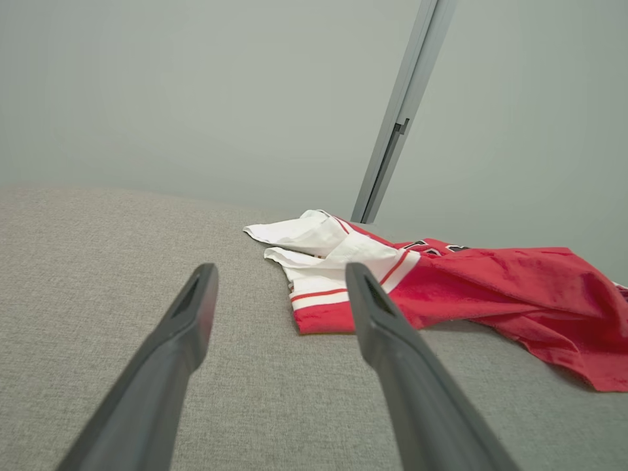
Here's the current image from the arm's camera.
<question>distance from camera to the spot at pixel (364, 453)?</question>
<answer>7.7 in</answer>
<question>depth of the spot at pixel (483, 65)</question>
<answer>26.7 in</answer>
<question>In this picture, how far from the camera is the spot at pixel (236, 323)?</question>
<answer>9.9 in</answer>
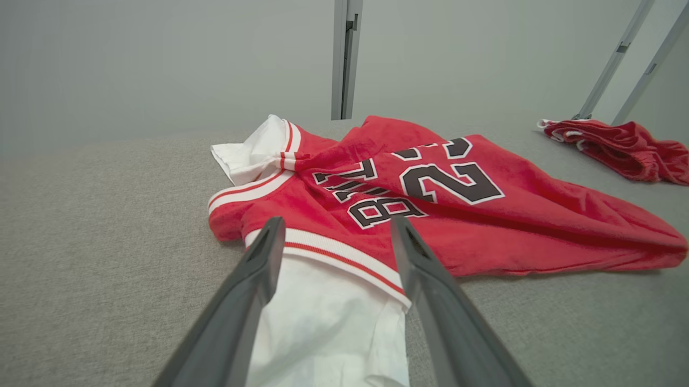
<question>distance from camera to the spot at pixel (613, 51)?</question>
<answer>35.4 in</answer>
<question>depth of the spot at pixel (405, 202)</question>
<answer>9.3 in</answer>
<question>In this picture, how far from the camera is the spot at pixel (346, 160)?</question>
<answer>9.7 in</answer>
